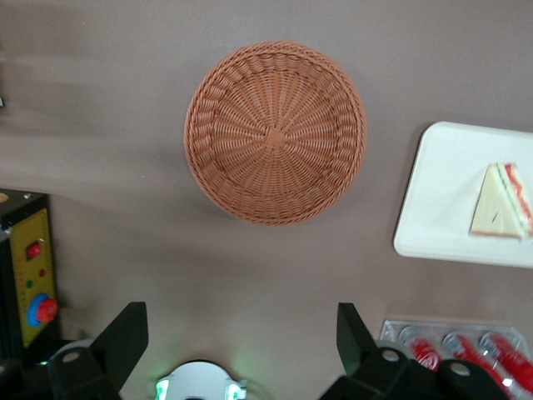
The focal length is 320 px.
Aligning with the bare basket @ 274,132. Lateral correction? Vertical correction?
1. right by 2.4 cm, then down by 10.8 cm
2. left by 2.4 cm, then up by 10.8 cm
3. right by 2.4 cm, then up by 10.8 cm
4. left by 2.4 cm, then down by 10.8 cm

3

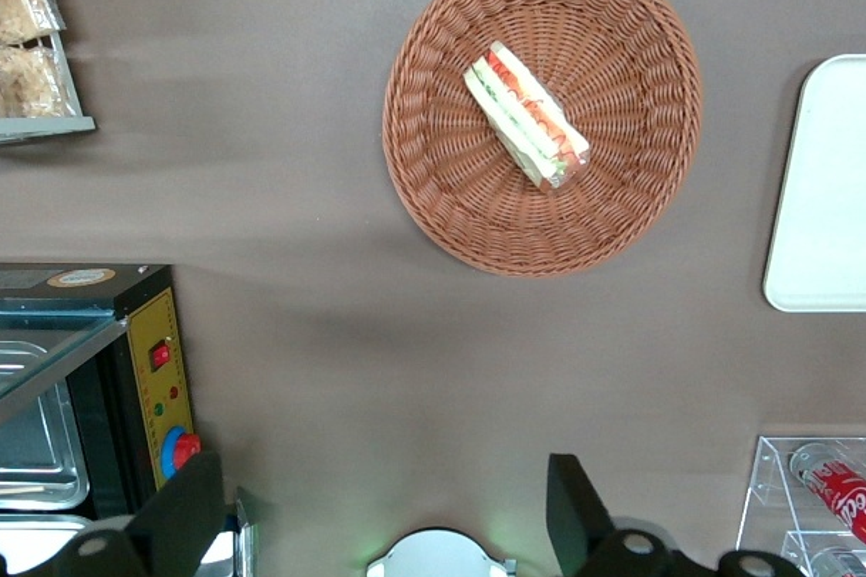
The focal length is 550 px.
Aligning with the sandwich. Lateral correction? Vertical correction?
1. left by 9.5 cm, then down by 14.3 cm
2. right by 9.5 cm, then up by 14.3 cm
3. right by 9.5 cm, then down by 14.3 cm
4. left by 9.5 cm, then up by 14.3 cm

2

